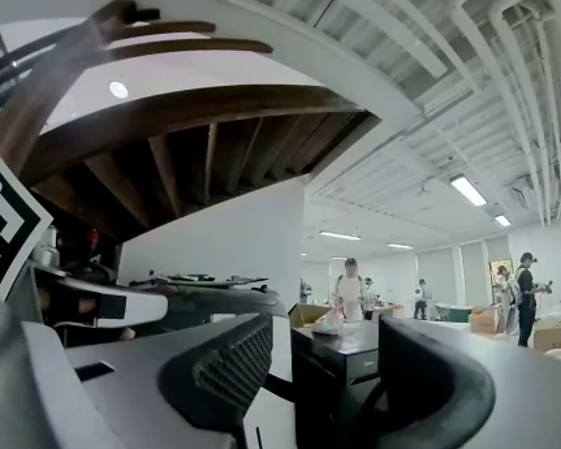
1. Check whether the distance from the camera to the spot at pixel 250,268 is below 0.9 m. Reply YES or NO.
NO
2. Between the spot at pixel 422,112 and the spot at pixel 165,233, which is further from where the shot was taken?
the spot at pixel 165,233
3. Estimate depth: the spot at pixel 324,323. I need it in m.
1.01 m
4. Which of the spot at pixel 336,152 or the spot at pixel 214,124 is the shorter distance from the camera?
the spot at pixel 214,124
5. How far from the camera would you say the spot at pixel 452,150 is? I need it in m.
1.77 m
